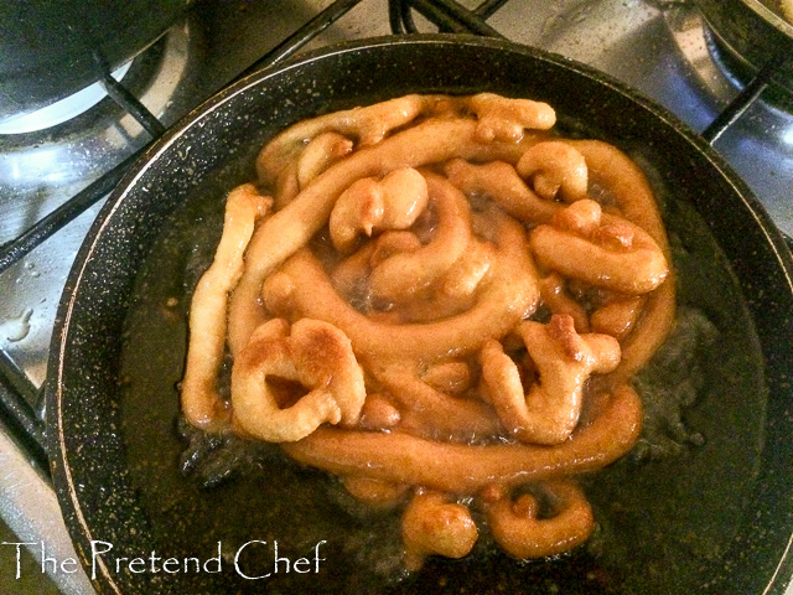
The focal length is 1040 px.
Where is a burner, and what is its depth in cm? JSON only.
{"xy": [746, 72], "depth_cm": 42.4}
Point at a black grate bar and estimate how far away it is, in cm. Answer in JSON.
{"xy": [744, 98], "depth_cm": 39.5}
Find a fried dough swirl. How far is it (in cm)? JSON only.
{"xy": [438, 312], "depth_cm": 34.9}
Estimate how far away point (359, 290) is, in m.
0.355
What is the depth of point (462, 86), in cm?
39.4
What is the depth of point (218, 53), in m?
0.463
